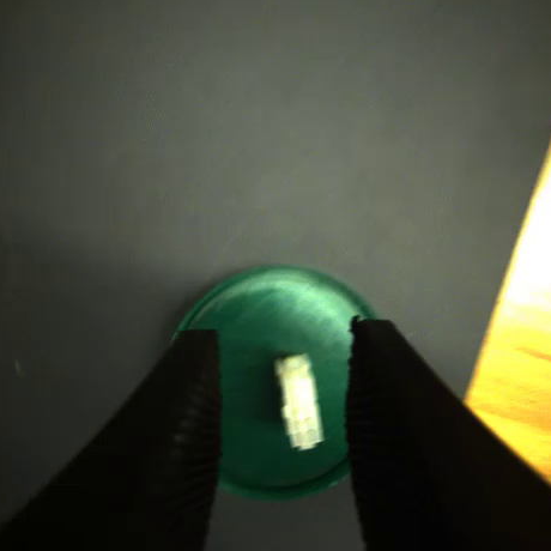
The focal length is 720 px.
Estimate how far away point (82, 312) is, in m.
0.204
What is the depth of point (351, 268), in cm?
20.8
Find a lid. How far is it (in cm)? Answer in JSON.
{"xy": [256, 316], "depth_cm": 20.4}
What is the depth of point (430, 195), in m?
0.206
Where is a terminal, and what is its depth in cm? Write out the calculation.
Position in the image: (300, 401)
Opposite edges: (291, 356), (306, 450)
Apparent size = sqrt((306 - 291)**2 + (450 - 356)**2) = 95 px
Real size ~ 2.6 cm
Depth = focal length * real size / apparent size = 720 * 2.6 / 95 = 19.7 cm
